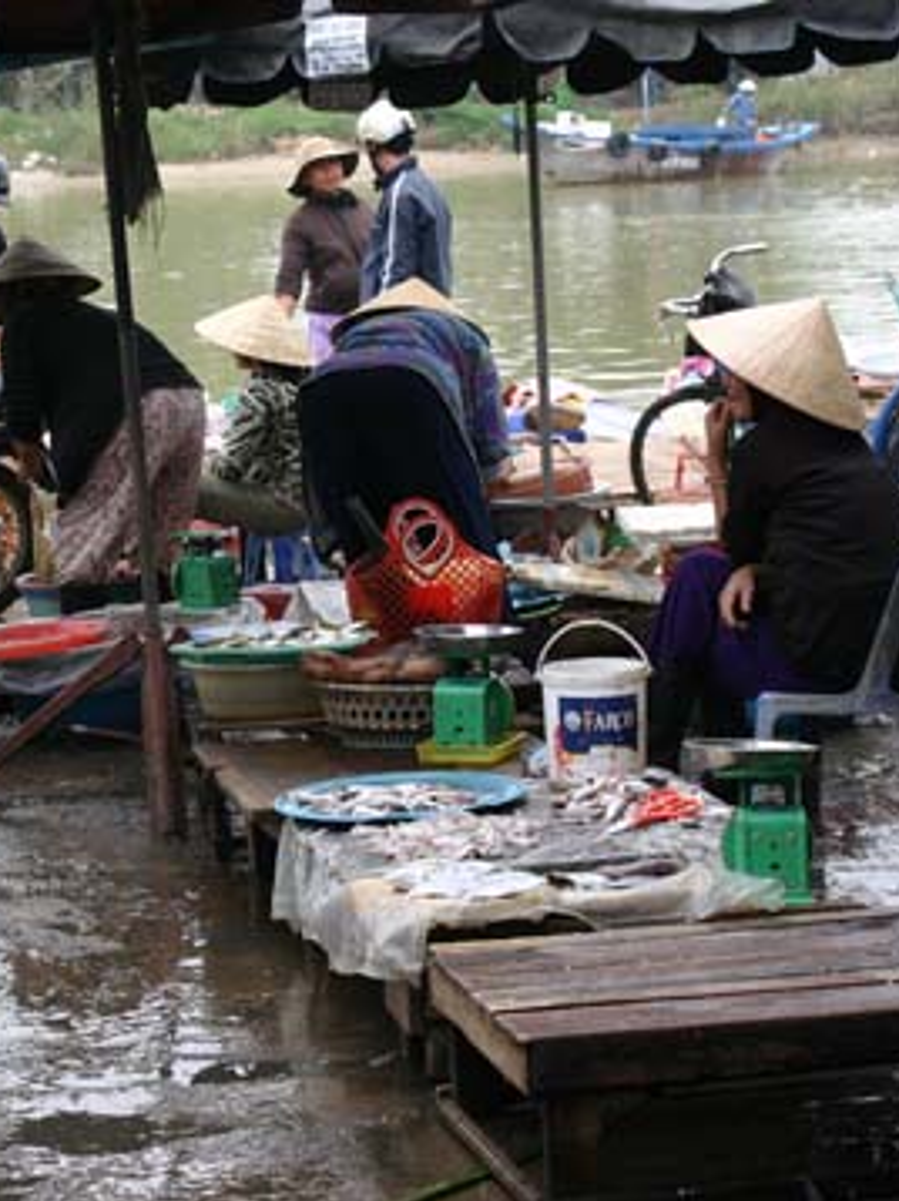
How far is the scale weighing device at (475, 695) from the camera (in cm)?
673.4
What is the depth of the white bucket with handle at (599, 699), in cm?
633.6
